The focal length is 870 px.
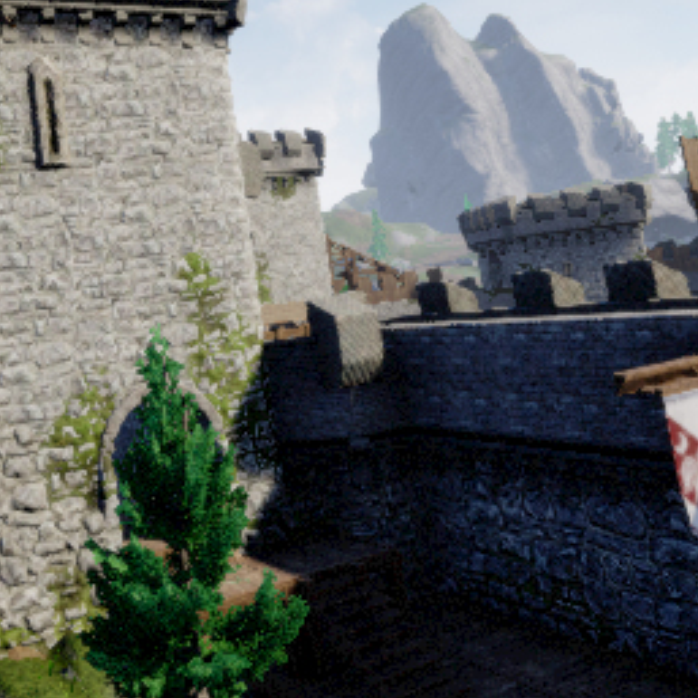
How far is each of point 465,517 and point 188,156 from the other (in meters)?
11.5

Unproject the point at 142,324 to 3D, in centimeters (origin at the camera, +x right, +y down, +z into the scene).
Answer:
(-516, -60, 2126)

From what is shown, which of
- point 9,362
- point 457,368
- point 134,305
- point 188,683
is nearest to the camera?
point 188,683

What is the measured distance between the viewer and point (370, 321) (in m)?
23.3

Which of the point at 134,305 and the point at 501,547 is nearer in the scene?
the point at 134,305

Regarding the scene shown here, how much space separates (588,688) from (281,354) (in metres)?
9.51

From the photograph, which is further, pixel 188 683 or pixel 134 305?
pixel 134 305

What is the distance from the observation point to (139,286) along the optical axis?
836 inches

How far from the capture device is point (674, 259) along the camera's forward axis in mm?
76045

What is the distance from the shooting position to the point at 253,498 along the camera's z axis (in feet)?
76.1

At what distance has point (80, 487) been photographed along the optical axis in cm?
2028

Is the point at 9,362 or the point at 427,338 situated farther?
the point at 427,338

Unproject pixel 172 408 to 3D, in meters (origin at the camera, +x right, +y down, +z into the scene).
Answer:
(-2.72, 0.87, 13.22)

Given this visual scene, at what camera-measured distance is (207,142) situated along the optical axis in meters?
22.5

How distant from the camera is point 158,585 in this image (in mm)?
12586

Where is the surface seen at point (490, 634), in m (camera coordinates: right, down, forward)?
(2.87, 6.25, 22.69)

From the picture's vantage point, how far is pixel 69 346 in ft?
65.9

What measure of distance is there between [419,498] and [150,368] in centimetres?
1360

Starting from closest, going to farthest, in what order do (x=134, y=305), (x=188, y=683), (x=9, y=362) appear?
1. (x=188, y=683)
2. (x=9, y=362)
3. (x=134, y=305)

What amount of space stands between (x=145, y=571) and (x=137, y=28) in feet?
47.9

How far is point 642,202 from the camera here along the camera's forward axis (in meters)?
71.9

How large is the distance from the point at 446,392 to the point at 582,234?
172 feet

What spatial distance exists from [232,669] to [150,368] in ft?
13.6
